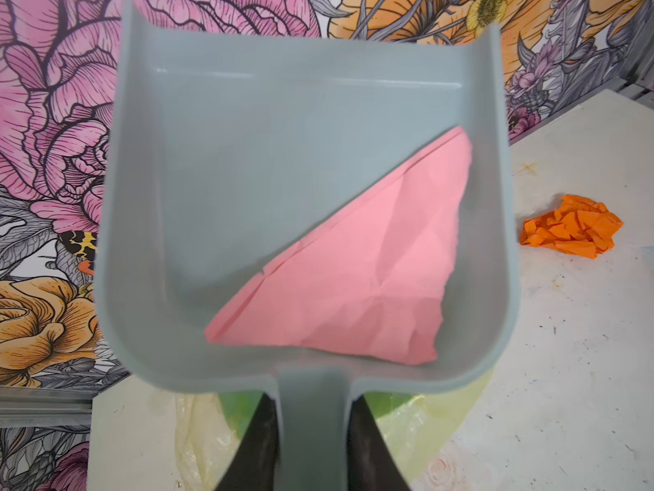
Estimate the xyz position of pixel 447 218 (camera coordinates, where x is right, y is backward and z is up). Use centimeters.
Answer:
(4.5, -10.5, 1.0)

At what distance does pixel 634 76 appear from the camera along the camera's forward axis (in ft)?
1.71

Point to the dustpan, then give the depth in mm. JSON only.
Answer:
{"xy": [269, 191], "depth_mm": 103}

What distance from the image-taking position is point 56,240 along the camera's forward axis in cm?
29.2

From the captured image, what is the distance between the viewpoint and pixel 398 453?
0.18 metres

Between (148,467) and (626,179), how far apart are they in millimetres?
849

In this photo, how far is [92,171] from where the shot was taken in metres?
0.26

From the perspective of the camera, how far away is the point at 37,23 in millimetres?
179

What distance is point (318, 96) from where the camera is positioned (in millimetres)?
106

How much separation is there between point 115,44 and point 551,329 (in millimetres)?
550

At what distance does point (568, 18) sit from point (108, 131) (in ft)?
1.91

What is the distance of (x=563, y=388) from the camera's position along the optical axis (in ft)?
1.15

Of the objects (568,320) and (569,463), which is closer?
(569,463)

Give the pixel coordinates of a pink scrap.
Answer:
[354,272]

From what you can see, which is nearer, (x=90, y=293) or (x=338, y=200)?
(x=338, y=200)

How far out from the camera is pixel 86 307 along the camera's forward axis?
14.99 inches

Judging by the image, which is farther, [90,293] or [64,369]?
[64,369]

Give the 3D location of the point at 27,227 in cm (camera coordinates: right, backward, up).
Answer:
(-31.0, -26.8, 1.7)
